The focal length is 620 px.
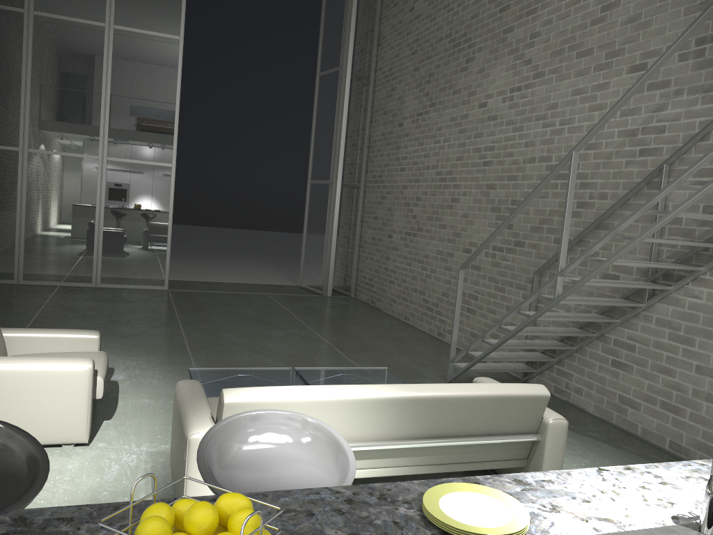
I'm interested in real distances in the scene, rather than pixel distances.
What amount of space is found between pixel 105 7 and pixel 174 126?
1955 millimetres

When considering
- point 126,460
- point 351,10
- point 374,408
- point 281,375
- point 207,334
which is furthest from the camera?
point 351,10

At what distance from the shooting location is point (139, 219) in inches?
385

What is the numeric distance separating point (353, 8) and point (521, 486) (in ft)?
33.8

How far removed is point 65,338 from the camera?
14.3 ft

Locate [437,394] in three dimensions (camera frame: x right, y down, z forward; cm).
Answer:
(42, 65, 317)

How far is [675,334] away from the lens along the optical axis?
462cm

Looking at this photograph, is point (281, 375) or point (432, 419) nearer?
point (432, 419)

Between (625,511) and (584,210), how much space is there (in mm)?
4618

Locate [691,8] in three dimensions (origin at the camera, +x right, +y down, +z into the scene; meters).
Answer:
(2.51, -1.95, 4.64)

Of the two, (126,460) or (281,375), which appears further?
(281,375)

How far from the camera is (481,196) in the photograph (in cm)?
730

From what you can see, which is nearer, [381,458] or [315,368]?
[381,458]

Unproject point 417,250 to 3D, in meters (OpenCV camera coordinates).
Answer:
(0.87, -0.24, 8.85)

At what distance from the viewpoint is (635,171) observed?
5072 millimetres

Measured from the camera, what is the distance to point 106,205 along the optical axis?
9589 millimetres

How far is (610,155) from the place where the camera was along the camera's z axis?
211 inches

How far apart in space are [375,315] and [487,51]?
410 centimetres

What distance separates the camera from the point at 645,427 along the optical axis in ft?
15.9

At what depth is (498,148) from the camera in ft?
23.0

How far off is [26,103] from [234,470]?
9043 millimetres

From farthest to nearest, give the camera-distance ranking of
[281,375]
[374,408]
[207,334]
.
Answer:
[207,334] > [281,375] > [374,408]

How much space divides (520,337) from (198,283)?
21.6 feet
